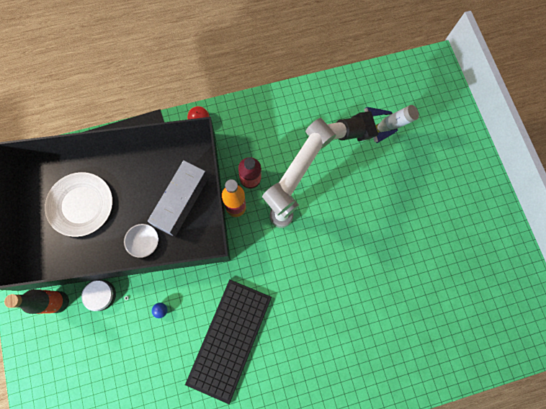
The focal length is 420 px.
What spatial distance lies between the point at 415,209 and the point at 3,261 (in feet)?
3.835

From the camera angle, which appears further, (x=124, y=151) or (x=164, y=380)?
(x=124, y=151)

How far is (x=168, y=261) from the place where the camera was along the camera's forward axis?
1.196 m

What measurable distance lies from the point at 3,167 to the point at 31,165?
3.57 inches

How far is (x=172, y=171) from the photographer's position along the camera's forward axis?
4.135 feet

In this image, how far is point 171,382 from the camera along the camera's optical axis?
112.2cm

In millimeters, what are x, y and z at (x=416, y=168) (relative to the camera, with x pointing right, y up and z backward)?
(444, 113, -1296)

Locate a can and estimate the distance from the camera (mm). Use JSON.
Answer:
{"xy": [99, 295], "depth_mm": 1135}

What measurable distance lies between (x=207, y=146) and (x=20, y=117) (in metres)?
1.438

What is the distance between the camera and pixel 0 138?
2119 mm

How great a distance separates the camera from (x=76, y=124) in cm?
215.3

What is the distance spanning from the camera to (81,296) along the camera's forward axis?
3.826 ft

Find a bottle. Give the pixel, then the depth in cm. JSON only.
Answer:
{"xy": [398, 119], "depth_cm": 116.8}

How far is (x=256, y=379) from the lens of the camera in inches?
44.60

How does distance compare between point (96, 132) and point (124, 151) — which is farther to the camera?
point (124, 151)

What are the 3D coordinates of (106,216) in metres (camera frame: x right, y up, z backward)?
(-0.483, -0.034, -1.201)

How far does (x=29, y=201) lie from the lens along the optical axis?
1.222 m

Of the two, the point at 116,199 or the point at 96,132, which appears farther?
the point at 116,199

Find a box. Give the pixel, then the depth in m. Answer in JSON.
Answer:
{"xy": [178, 199], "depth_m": 1.162}

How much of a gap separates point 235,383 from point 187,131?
724 millimetres
